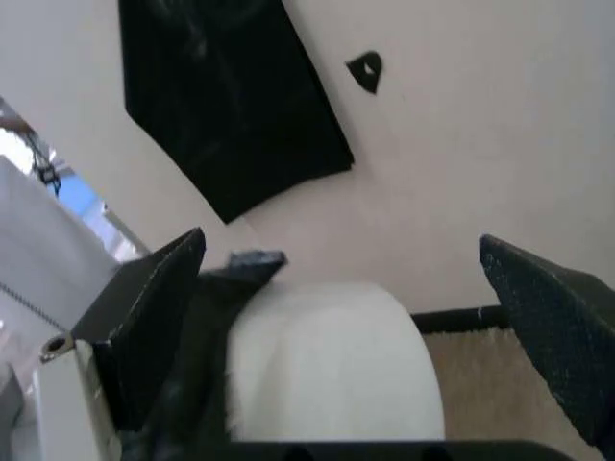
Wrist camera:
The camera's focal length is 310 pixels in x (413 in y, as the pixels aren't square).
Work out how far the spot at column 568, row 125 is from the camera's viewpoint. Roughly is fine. 40 cm
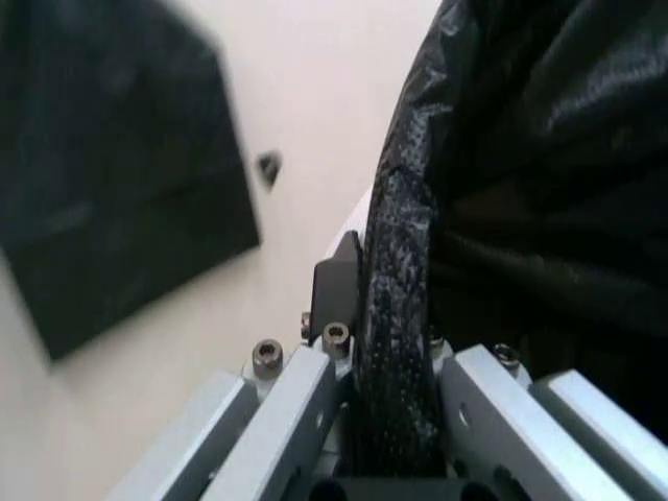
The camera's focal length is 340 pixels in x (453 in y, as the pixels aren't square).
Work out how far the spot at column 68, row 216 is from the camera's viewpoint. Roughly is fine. 39 cm
